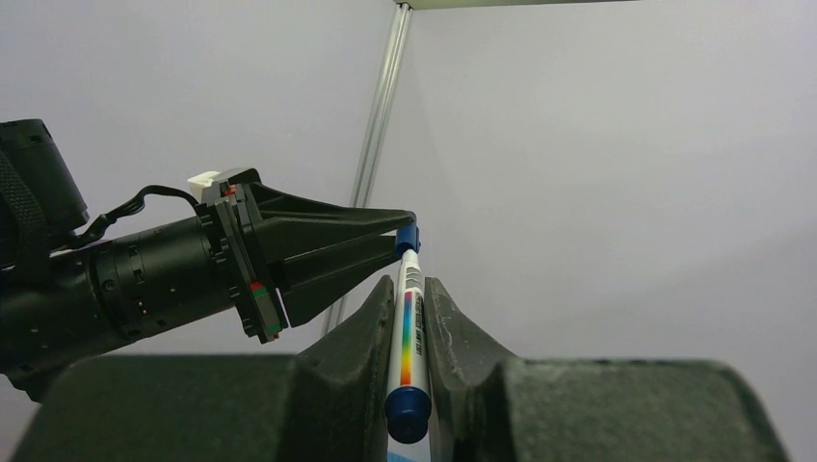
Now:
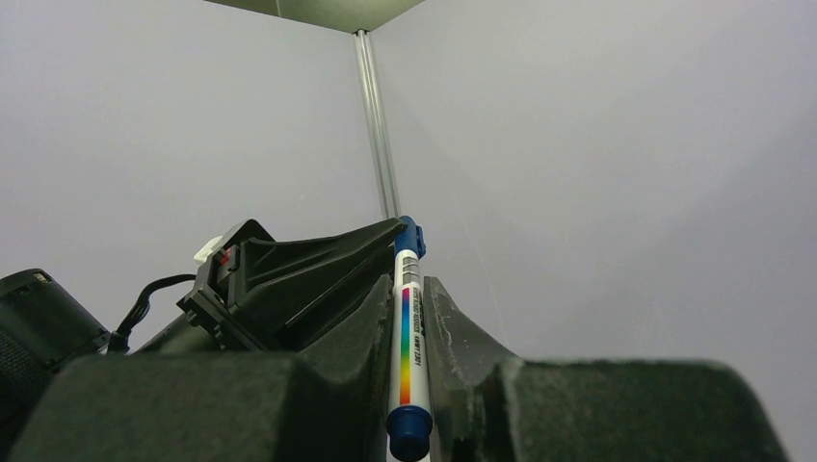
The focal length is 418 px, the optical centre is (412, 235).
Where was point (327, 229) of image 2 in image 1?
[298, 177]
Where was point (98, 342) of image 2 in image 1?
moved
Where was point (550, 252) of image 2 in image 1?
[497, 283]
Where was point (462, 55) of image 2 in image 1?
[492, 74]
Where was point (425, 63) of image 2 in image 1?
[454, 64]
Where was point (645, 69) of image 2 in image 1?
[642, 161]
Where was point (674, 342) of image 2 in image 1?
hidden
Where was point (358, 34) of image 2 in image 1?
[402, 6]
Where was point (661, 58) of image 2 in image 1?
[658, 157]
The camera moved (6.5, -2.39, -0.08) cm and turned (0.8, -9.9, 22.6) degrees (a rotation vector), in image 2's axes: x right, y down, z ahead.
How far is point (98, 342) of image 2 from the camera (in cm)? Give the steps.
Same point in image 1: it moved, so can't triangulate
Estimated depth ~ 21.6 cm
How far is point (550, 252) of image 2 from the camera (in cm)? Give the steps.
Same point in image 1: (497, 283)
Lens distortion: small
Corrected for the turn = (497, 283) rotated by (-0.8, 9.9, -22.6) degrees = (588, 239)
Parallax in x = 588 - 550 = 38 px
Pixels from centre = 588 - 412 = 176 px
Depth = (focal length * move right - pixels from centre * move ahead) / parallax = (418 * 6.5 - 176 * (-0.08)) / 38 = (2717 - (-14.08)) / 38 = 2731.08 / 38 = 71.9 cm
